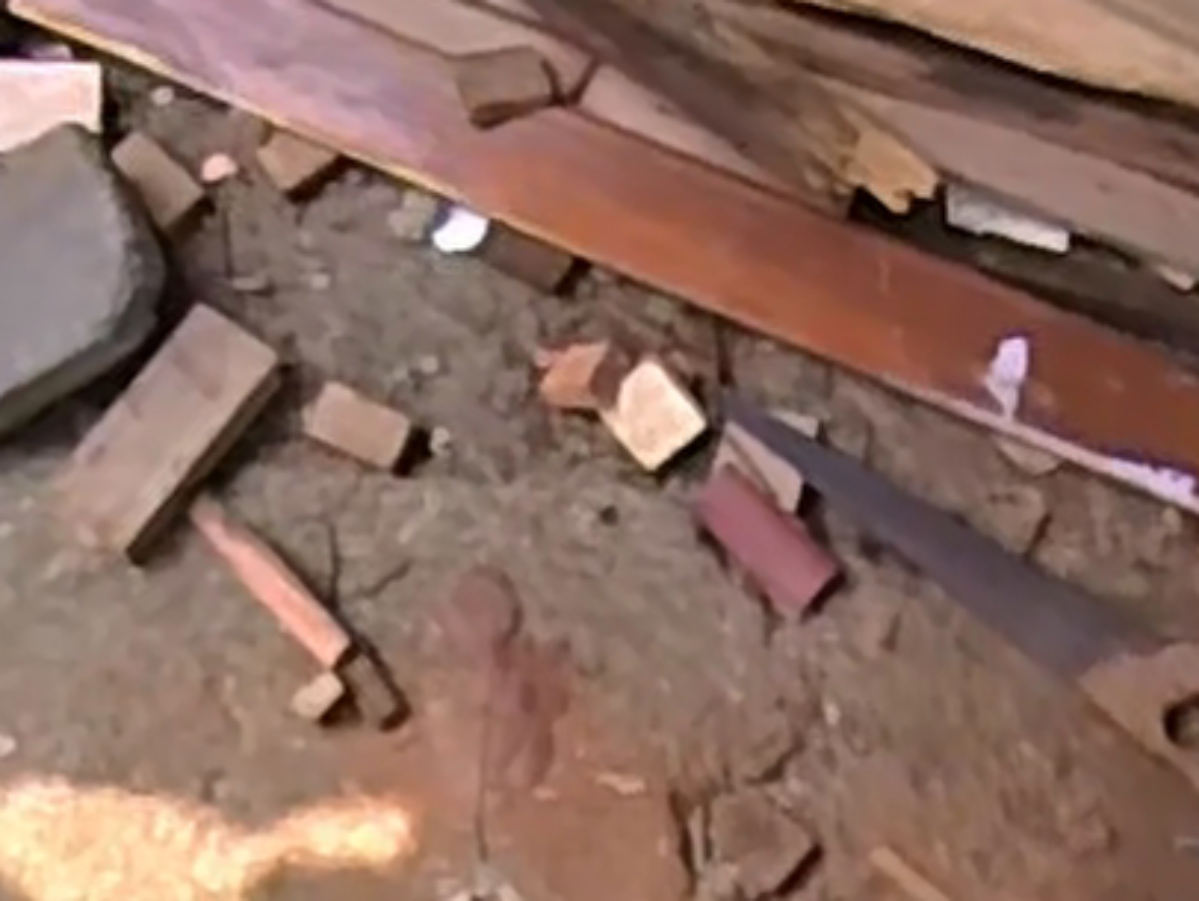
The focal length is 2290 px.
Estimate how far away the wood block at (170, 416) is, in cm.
141.4
